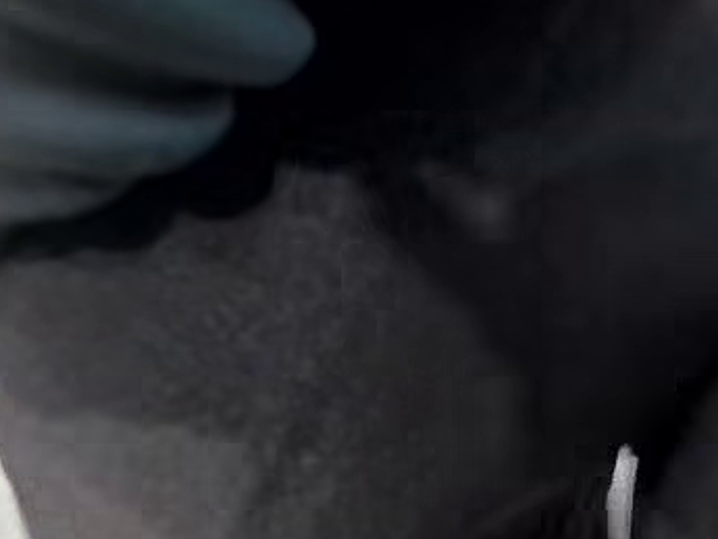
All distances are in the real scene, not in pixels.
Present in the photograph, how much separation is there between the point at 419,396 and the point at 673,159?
0.036 metres

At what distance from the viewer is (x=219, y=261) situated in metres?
0.066

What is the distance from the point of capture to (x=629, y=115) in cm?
6.6

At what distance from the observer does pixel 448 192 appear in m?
0.063

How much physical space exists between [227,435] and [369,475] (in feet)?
0.048

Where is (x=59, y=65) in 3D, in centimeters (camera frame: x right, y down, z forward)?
(-2.4, -1.6, 5.5)

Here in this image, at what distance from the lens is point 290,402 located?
0.200ft

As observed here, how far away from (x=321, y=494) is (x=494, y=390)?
0.067 ft

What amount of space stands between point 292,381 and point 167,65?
30 mm

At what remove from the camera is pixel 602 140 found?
6.5 centimetres

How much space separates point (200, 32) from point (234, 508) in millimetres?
43

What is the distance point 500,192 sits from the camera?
6.3cm

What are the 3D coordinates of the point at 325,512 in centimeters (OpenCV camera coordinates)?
(-0.3, 2.5, 6.1)

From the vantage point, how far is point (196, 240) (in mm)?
67

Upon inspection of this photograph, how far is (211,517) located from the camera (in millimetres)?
62

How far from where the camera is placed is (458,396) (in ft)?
0.205

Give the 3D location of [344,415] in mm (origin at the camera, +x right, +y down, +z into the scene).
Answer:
(-1, 14, 61)

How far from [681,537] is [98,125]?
0.242 ft
